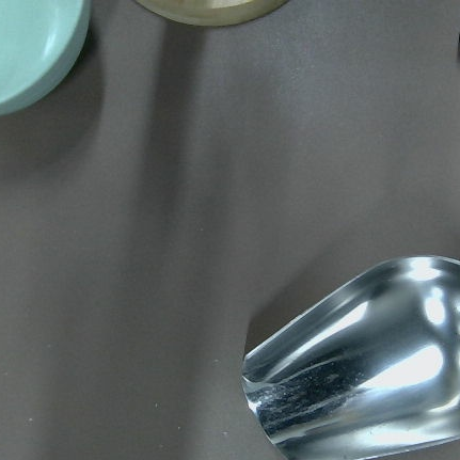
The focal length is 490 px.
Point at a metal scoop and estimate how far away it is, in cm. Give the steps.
Location: (390, 358)
Opposite edges: (403, 258), (439, 443)
Size in the image = sqrt((439 - 403)^2 + (443 - 258)^2) = 188 px
Real size: about 9.7 cm
Distance from the camera = focal length * real size / size in the image = 490 * 9.7 / 188 = 25.3 cm
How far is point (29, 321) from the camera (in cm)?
29.0
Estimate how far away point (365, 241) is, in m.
0.288
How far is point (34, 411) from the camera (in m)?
0.289
